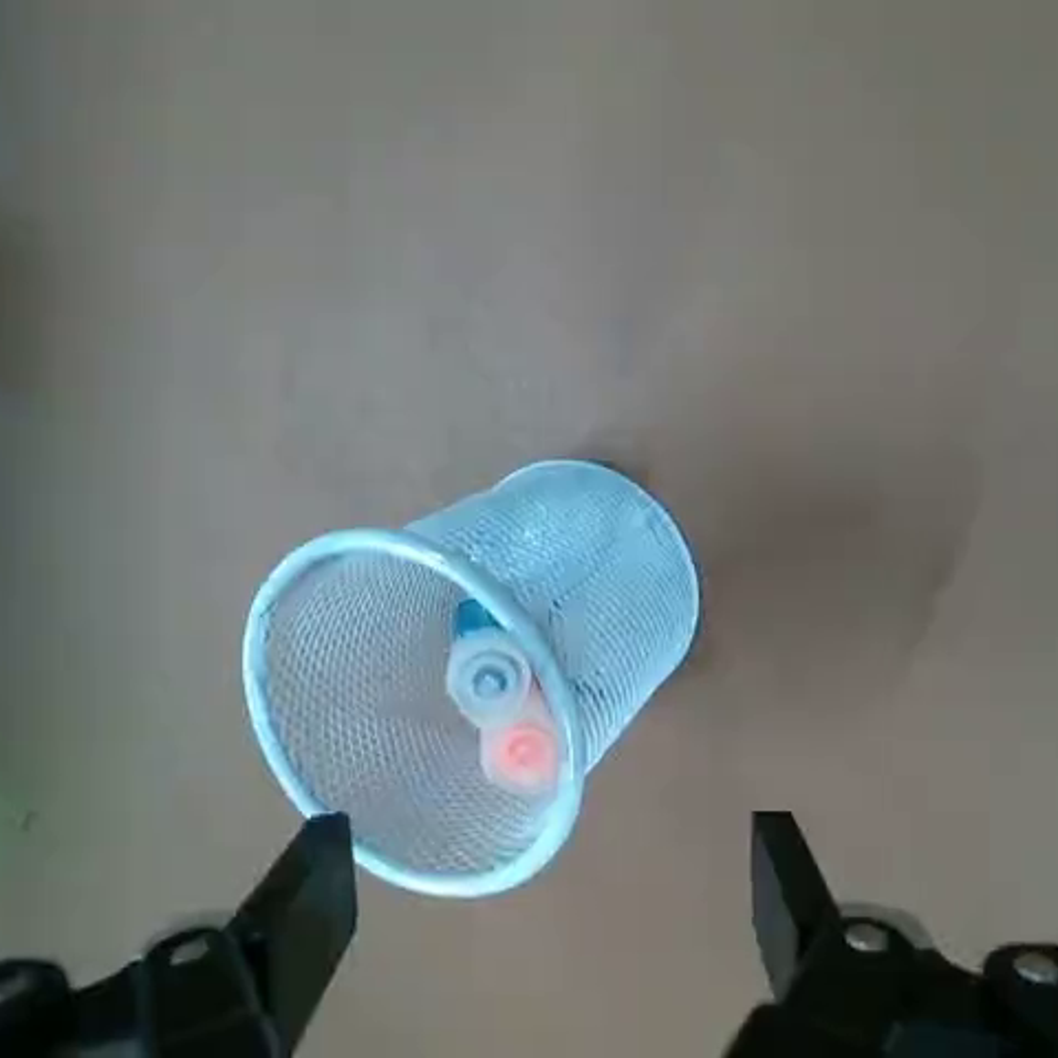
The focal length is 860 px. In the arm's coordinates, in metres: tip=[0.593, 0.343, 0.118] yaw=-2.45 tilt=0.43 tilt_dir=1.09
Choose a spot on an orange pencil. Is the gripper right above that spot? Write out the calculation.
Orange pencil: at (521, 752)
Spot straight below the gripper: (728, 612)
Error right in the image ~ -0.020 m
Error up in the image ~ -0.001 m
Image right, in the arm's axes = (cos(yaw), sin(yaw)) = (cos(-2.45), sin(-2.45)) = (-0.770, -0.638)
Image up, in the arm's axes = (-sin(yaw), cos(yaw)) = (0.638, -0.770)
Move = error right * image right + error up * image up = -0.020 * (-0.770, -0.638) + (-0.001) * (0.638, -0.770) = (0.015, 0.014) m
New position = tip + move = (0.593, 0.343) + (0.015, 0.014) = (0.608, 0.357) m
Distance to move = sqrt(0.015**2 + 0.014**2) = 0.021 m
Lined up (within 0.02 m)? 0.021 >= 0.02, so no
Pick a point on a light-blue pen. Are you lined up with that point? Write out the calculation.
Light-blue pen: at (486, 673)
Spot straight below the gripper: (728, 612)
Error right in the image ~ -0.029 m
Error up in the image ~ 0.015 m (measured in the arm's xy plane; from this camera angle, the point appears below the landing spot)
Image right, in the arm's axes = (cos(yaw), sin(yaw)) = (cos(-2.45), sin(-2.45)) = (-0.770, -0.638)
Image up, in the arm's axes = (-sin(yaw), cos(yaw)) = (0.638, -0.770)
Move = error right * image right + error up * image up = -0.029 * (-0.770, -0.638) + 0.015 * (0.638, -0.770) = (0.032, 0.007) m
New position = tip + move = (0.593, 0.343) + (0.032, 0.007) = (0.625, 0.350) m
Distance to move = sqrt(0.032**2 + 0.007**2) = 0.033 m
Lined up (within 0.02 m)? 0.033 >= 0.02, so no
